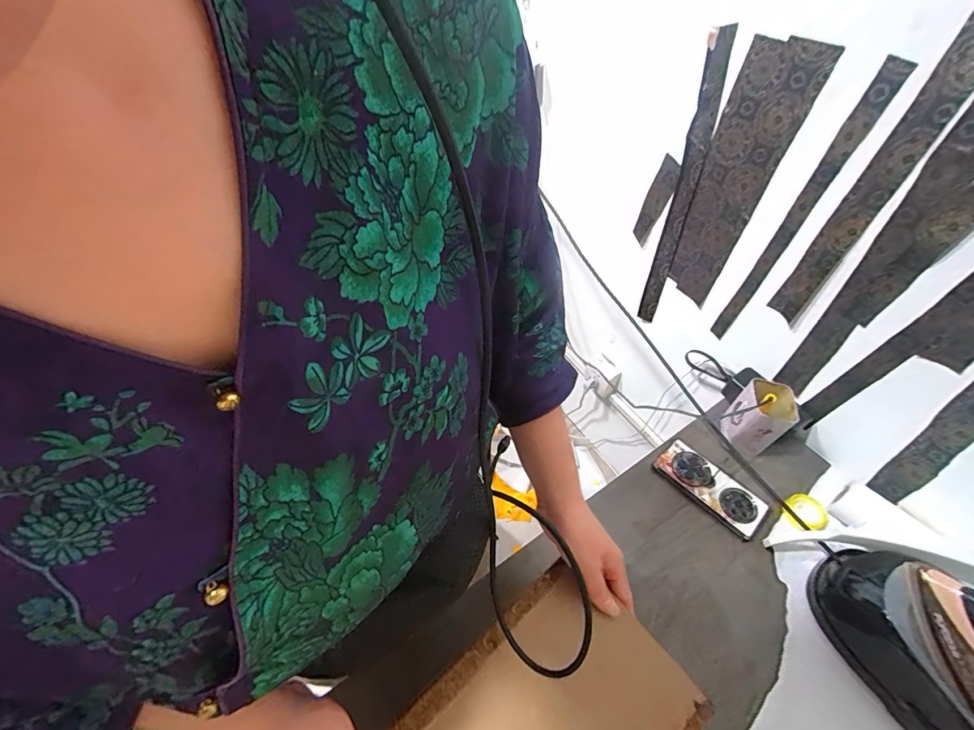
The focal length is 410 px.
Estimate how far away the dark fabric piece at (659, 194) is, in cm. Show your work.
Opposite edges: (676, 160), (637, 241)
Physical size ≈ 17.4 cm
Size in the image = √((676 − 637)² + (241 − 160)²) = 90 px
Depth = focal length × physical size / size in the image = 410 × 17.4 / 90 = 79.3 cm
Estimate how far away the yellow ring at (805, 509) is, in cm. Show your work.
Opposite edges: (782, 515), (828, 515)
Physical size ≈ 7.0 cm
Size in the image = 828 − 782 = 46 px
Depth = focal length × physical size / size in the image = 410 × 7.0 / 46 = 62.4 cm
